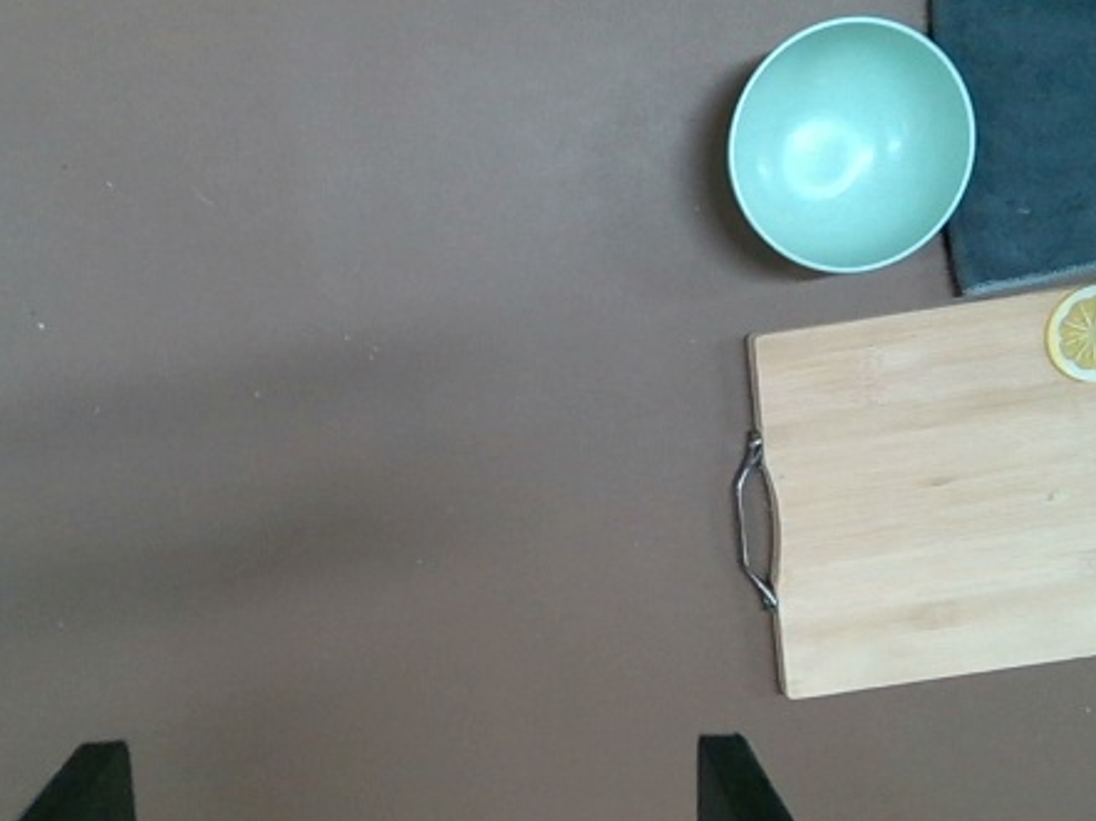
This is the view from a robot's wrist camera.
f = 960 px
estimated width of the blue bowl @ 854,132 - 129 mm.
